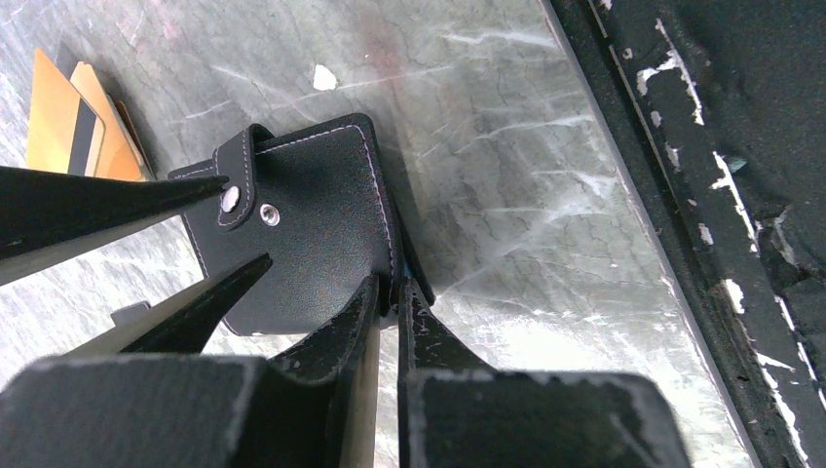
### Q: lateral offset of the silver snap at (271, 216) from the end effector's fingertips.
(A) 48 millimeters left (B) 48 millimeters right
(A)

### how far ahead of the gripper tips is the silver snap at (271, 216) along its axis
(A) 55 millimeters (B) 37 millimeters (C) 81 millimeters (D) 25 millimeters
(D)

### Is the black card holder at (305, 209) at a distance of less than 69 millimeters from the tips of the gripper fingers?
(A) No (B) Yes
(B)

